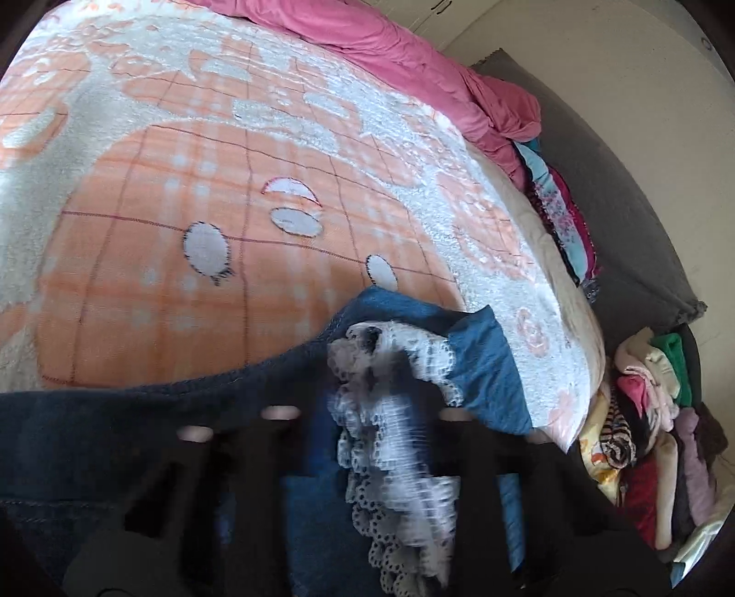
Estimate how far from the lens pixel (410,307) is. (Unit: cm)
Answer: 15.6 cm
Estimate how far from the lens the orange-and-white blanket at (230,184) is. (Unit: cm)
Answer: 14.5 cm
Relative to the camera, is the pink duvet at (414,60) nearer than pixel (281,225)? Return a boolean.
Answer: false
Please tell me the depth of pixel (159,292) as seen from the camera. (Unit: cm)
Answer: 9.6 cm
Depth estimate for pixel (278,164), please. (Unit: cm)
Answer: 17.8 cm
